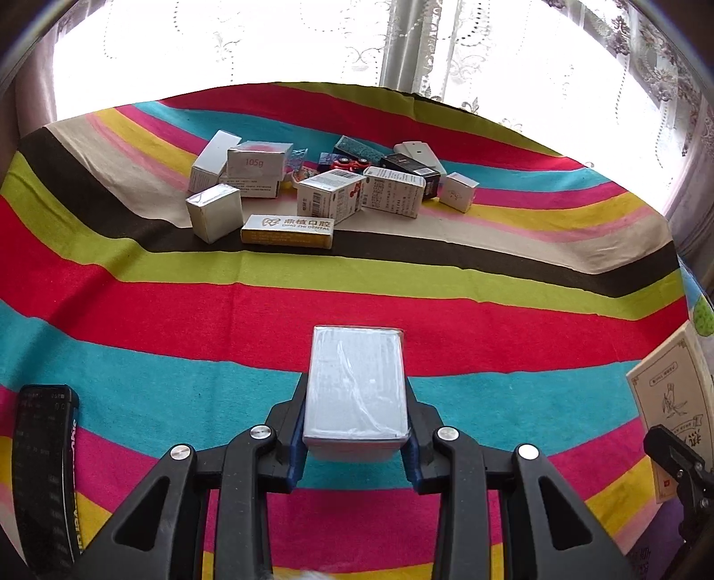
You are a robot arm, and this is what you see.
The estimated depth of the spot at (435, 255) from the camera is 24.9 cm.
The camera's distance to the spot at (393, 142) comes out to 38.6 cm.
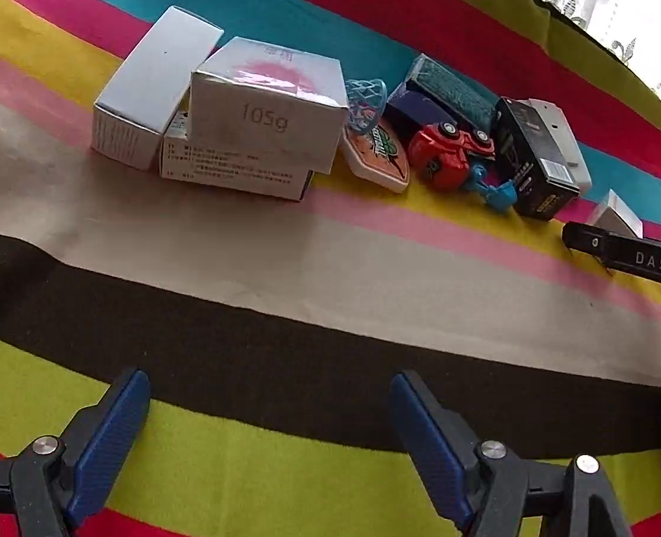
The estimated depth of the spot at (488, 23) from the camera is 23.6 cm.
The camera's distance to the spot at (95, 322) comes out to 11.9 cm.
